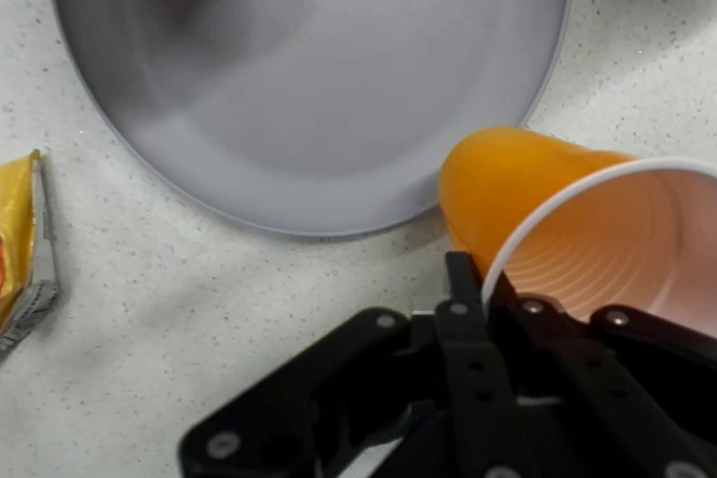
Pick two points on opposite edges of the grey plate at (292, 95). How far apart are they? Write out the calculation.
Actual span ≈ 23.8 cm
Edges: (101, 110), (531, 110)
Apparent span = 531 − 101 = 430 px
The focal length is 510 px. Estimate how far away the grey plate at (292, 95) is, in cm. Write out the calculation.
Distance = focal length × actual span / apparent span = 510 × 23.8 / 430 = 28.2 cm
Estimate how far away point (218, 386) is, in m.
0.337
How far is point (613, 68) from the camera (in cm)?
29.0
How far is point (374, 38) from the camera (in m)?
0.279
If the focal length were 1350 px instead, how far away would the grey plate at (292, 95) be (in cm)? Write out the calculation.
Distance = focal length × actual span / apparent span = 1350 × 23.8 / 430 = 74.7 cm
